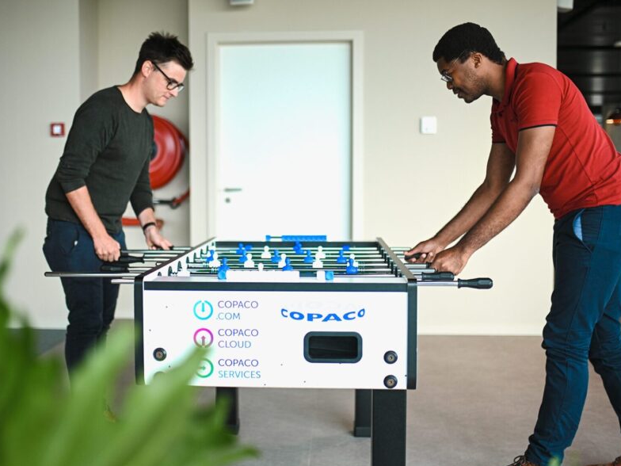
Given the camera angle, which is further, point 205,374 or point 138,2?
point 138,2

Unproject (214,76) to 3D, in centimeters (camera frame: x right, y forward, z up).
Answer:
(-66, 518, 107)

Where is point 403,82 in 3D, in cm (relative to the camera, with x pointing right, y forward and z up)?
(63, 522, 103)

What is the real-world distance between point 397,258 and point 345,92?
286 cm

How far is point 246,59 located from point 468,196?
1.79 meters

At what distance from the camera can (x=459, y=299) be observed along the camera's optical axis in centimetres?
530

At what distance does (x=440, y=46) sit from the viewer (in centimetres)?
266

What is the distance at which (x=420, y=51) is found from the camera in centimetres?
519

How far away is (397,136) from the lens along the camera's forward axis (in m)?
5.24

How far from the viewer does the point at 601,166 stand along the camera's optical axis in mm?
2549

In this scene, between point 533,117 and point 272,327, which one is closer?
point 272,327

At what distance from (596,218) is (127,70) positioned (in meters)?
3.91

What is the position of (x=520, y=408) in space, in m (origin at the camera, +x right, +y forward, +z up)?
(0.97, 3.59, -0.81)

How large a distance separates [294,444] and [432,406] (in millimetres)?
826

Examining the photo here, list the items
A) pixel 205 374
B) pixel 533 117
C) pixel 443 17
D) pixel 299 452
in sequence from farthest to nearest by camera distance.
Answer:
pixel 443 17 → pixel 299 452 → pixel 533 117 → pixel 205 374

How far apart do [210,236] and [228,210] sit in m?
0.27

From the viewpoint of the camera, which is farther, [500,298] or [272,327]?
[500,298]

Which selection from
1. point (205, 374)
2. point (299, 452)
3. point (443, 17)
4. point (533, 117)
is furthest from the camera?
point (443, 17)

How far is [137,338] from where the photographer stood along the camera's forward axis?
209 centimetres

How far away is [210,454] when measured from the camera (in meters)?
0.53

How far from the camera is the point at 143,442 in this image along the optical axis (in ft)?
1.55

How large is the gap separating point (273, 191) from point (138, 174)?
2.27 meters

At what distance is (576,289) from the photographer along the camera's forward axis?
8.19 feet
